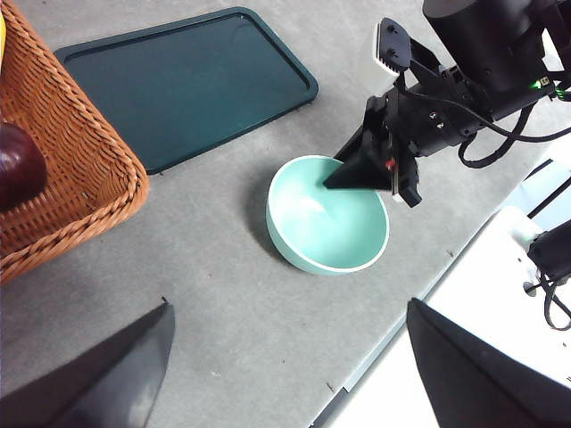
[request] To reach the dark tray at x=183, y=86, which vertical direction in the picture must the basket at x=98, y=182 travel?
[reply] up
[request] Looking at the image, are the gripper's fingertips to the left or to the right of the basket at x=98, y=182?
[reply] right
[request] Horizontally, is the dark tray at x=183, y=86 on the left of the gripper? (yes/no)
[reply] yes
